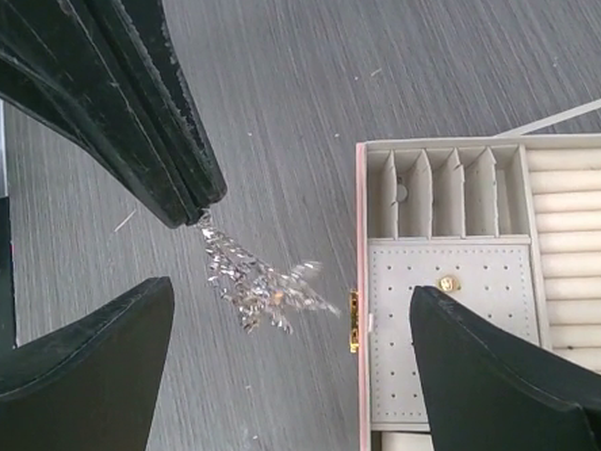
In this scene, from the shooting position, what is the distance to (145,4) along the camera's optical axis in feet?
0.300

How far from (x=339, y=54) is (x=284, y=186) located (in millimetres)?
130

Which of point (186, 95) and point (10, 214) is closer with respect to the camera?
point (186, 95)

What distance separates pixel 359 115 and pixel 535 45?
158mm

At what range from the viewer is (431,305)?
5.08 inches

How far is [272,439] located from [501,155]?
0.245 metres

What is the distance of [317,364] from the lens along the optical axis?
14.94 inches

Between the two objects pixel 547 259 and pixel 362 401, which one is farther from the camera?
pixel 547 259

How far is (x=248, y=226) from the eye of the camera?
1.379 feet

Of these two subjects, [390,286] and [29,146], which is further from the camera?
[29,146]

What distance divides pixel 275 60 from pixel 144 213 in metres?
0.175

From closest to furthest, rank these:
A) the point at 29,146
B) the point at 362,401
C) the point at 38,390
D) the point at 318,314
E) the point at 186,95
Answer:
the point at 38,390 < the point at 186,95 < the point at 362,401 < the point at 318,314 < the point at 29,146

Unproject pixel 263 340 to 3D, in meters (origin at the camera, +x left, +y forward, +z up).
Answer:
(0.027, 0.389, -0.085)

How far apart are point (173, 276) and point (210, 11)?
9.95 inches

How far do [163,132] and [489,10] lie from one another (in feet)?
1.423

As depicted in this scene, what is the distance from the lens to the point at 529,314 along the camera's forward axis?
30.3 centimetres

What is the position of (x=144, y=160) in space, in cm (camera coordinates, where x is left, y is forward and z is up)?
(3.1, 10.6, 1.3)

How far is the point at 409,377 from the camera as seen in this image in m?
0.296

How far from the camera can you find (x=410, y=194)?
0.343 metres

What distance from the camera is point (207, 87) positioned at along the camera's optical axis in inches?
18.39

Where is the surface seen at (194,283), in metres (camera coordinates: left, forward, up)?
(0.082, 0.410, -0.045)

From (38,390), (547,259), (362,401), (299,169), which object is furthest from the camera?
(299,169)

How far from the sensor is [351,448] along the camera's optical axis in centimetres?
35.9
